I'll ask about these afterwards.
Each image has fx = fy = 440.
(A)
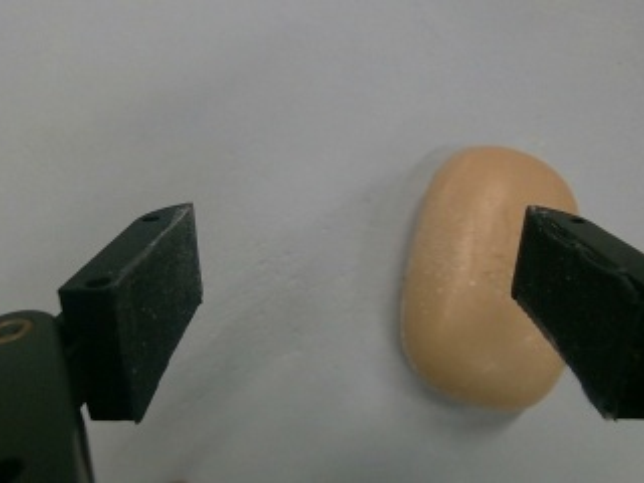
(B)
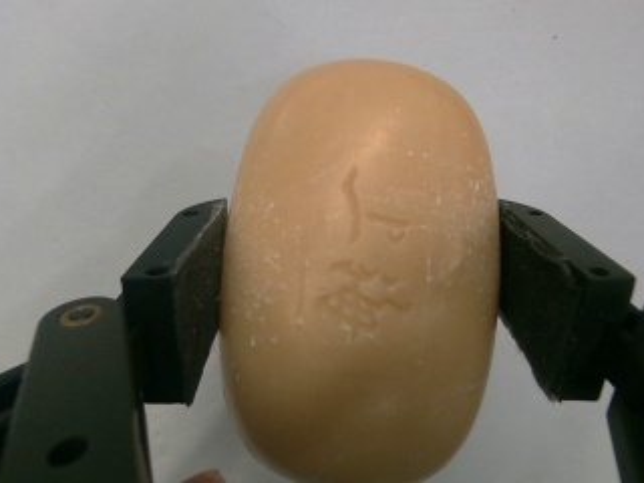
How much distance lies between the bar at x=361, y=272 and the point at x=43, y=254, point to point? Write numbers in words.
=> twelve centimetres
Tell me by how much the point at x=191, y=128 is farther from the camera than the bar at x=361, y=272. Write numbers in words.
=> eight centimetres
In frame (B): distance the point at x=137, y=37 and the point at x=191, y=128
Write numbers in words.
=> four centimetres
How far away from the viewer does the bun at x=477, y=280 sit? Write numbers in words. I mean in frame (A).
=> fourteen centimetres
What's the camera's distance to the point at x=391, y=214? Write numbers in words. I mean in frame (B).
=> eight centimetres
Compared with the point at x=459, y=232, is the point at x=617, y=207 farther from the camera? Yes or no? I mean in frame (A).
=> yes
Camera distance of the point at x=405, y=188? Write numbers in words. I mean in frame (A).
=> seventeen centimetres
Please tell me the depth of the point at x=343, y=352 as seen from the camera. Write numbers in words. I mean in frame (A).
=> fifteen centimetres
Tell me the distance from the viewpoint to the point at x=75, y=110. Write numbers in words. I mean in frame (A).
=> seventeen centimetres
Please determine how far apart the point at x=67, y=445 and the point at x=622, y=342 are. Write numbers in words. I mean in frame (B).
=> eight centimetres
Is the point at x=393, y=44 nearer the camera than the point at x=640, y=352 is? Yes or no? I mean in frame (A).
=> no
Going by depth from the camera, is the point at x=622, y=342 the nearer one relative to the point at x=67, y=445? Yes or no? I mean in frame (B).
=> no
